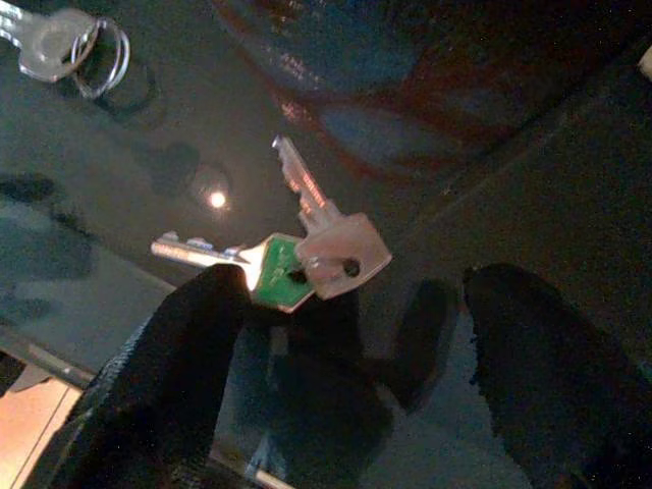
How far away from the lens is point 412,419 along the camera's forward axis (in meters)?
0.111

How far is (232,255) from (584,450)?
0.089 meters

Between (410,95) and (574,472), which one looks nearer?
(574,472)

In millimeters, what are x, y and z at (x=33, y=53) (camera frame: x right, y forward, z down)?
(-89, 127, -57)

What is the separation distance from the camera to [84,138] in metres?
0.129

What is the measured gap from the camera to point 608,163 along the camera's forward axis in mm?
124

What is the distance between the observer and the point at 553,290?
0.084 m

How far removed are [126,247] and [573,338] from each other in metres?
0.114

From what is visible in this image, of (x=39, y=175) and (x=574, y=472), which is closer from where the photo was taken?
(x=574, y=472)

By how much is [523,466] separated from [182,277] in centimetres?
9.3

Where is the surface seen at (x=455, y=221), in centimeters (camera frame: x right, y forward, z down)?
(3.9, 12.1, -0.5)

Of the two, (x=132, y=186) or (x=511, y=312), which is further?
(x=132, y=186)

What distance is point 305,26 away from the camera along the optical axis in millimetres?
134

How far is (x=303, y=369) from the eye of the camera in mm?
113

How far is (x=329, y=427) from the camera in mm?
111

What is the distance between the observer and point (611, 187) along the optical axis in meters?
0.123

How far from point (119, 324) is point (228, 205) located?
46 mm

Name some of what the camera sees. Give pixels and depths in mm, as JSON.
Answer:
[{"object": "green-capped keys", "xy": [276, 267], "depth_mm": 115}]
